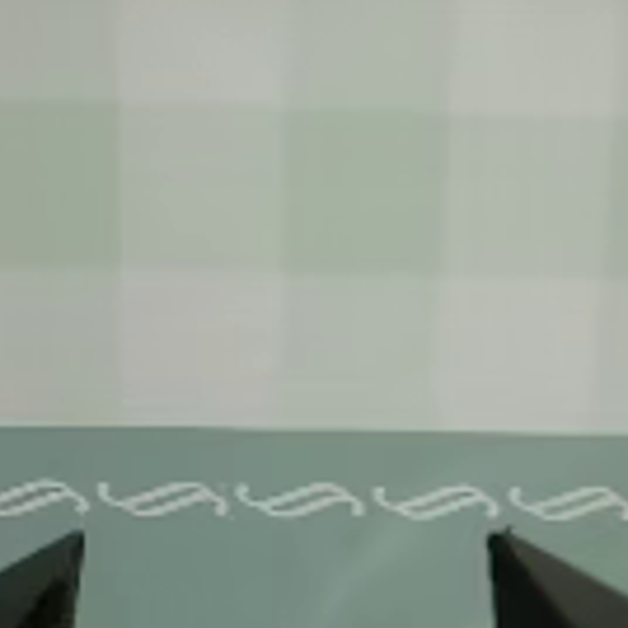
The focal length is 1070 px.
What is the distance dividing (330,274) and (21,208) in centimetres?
8.0

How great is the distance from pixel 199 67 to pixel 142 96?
0.016 meters

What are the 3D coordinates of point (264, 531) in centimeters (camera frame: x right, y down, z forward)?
(-1.3, 5.9, 28.7)

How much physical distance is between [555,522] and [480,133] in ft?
0.347

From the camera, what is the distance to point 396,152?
275 mm

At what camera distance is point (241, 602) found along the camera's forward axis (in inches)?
11.36

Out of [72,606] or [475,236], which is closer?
[72,606]

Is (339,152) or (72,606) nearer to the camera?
(72,606)

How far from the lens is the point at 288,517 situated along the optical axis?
0.287 metres

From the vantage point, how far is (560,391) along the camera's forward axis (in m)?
0.286

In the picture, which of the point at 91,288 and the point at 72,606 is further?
the point at 91,288

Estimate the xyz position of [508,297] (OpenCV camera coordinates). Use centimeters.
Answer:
(5.1, -0.4, 28.2)

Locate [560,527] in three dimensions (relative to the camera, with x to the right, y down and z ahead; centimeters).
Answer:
(6.6, 5.8, 29.1)

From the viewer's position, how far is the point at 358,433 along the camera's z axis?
0.933ft

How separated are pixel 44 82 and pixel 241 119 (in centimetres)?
4.9

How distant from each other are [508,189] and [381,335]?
49 millimetres

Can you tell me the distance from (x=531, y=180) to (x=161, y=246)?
96 millimetres

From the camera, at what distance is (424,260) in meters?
0.279

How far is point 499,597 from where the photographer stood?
0.620 ft

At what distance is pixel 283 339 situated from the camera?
11.03 inches

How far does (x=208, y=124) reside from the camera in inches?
10.63
